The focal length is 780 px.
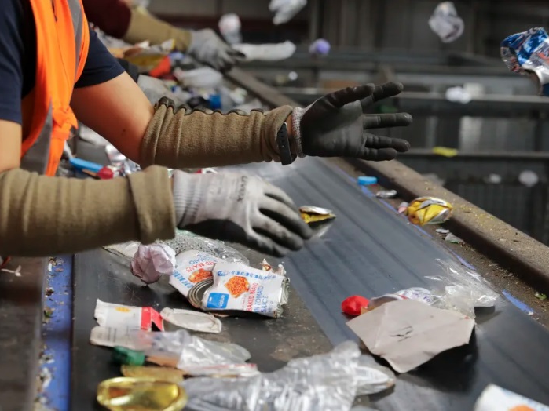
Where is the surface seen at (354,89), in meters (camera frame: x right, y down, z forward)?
(0.17, -0.24, 1.64)

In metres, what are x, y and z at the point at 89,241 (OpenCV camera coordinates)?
(-0.29, 0.06, 1.23)

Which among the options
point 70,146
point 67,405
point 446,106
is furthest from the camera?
point 446,106

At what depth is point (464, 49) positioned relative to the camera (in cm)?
1081

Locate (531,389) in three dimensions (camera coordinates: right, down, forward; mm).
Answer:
(437, 313, 1318)

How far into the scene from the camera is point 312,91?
4.79 metres

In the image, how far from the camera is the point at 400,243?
1991 millimetres

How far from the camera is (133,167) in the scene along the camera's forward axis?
261 centimetres

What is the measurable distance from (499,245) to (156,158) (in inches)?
33.4

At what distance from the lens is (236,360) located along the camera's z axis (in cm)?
135

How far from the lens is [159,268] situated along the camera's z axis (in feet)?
5.42

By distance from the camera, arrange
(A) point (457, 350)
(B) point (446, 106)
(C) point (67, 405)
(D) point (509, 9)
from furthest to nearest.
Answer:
(D) point (509, 9), (B) point (446, 106), (A) point (457, 350), (C) point (67, 405)

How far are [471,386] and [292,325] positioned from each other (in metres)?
0.38

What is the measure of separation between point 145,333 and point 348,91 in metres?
0.66

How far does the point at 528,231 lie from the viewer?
4091mm

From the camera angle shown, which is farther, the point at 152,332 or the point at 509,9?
the point at 509,9

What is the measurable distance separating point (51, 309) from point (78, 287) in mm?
98

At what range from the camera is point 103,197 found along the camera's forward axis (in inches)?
47.9

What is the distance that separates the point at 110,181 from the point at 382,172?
1539 mm

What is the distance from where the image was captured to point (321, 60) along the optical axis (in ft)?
21.0

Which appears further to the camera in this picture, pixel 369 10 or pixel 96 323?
pixel 369 10

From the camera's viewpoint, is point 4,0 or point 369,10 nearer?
point 4,0

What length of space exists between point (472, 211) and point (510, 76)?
155 inches
